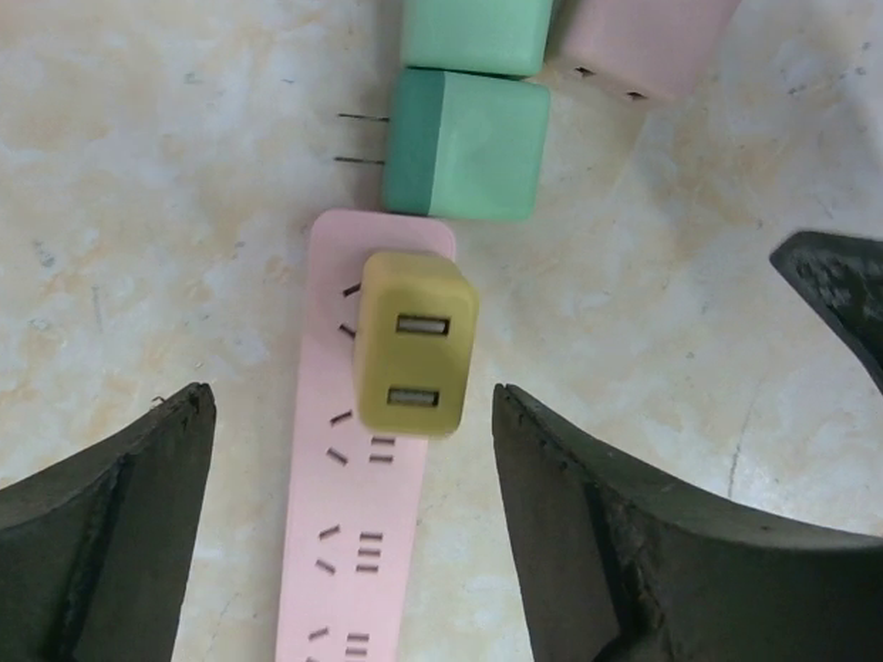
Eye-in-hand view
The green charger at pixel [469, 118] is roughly 4.4cm across.
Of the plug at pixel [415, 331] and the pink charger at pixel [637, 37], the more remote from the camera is the pink charger.
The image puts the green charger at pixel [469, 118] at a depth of 17.4cm.
